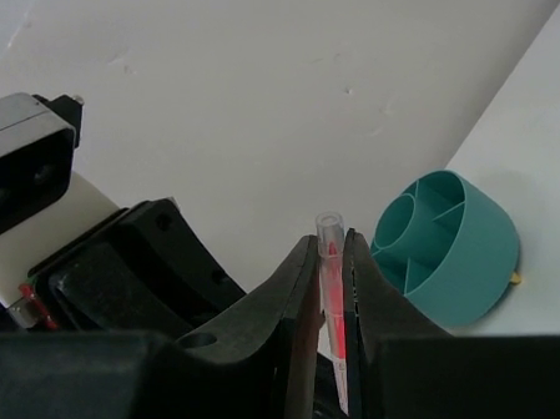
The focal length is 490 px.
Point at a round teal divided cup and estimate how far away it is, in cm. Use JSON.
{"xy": [444, 246], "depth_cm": 47.3}
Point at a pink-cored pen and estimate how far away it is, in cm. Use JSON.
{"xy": [333, 240], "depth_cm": 13.9}
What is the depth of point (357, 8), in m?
0.655
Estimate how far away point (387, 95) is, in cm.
69.5
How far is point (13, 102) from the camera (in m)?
0.170
